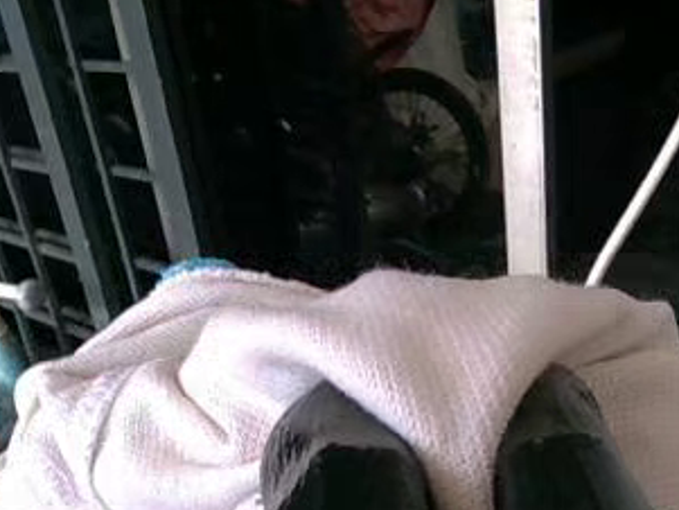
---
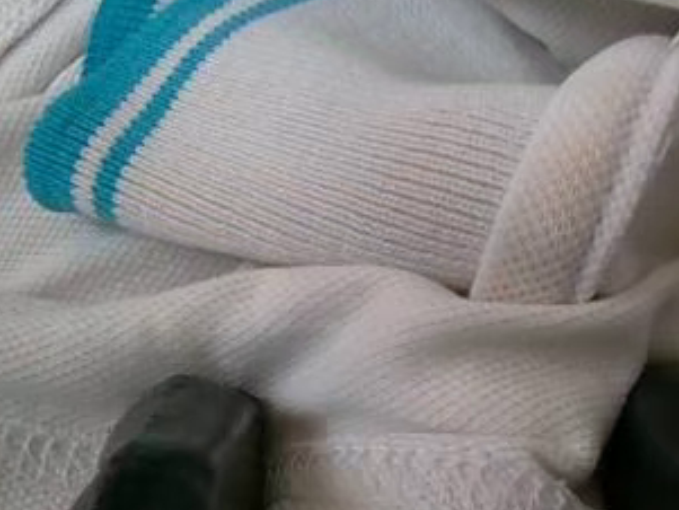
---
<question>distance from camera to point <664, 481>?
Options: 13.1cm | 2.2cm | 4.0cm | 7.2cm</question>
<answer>7.2cm</answer>
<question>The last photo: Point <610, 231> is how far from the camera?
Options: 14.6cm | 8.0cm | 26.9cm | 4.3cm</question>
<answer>8.0cm</answer>
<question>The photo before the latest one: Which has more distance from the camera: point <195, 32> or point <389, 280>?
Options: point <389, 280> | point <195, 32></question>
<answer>point <195, 32></answer>
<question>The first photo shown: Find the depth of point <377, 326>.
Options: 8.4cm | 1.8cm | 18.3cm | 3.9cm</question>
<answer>8.4cm</answer>
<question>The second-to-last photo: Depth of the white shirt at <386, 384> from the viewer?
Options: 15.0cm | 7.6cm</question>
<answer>7.6cm</answer>
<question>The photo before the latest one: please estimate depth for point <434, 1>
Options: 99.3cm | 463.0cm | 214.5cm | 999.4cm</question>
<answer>99.3cm</answer>
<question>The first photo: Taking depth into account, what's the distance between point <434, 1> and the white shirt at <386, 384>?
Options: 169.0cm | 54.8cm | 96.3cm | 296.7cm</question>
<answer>96.3cm</answer>
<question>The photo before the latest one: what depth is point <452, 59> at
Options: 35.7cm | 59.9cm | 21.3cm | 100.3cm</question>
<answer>100.3cm</answer>
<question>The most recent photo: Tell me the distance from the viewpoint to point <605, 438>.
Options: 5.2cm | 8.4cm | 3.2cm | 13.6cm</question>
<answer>8.4cm</answer>
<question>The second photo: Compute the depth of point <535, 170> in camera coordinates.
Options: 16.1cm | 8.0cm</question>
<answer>8.0cm</answer>
